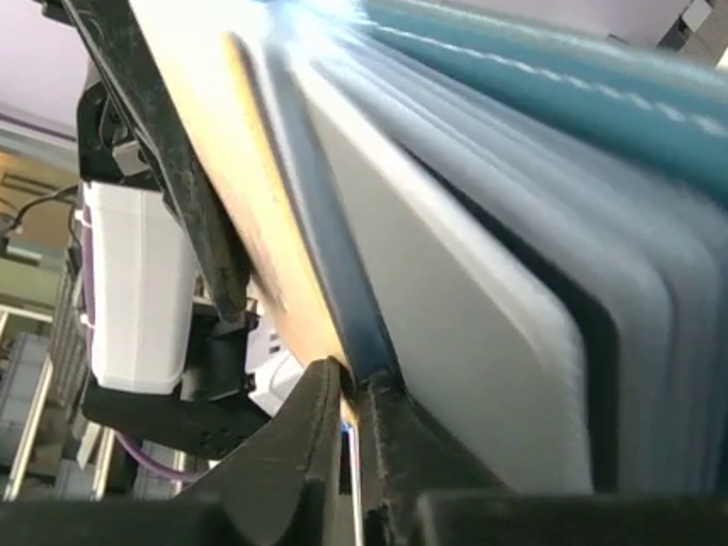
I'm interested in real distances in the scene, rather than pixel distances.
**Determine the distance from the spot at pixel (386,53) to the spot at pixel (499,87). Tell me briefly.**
About 0.6 inches, straight-line.

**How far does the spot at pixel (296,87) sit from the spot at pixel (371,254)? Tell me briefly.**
About 1.1 inches, straight-line.

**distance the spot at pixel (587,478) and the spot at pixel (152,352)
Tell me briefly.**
Around 14.5 inches, point to point.

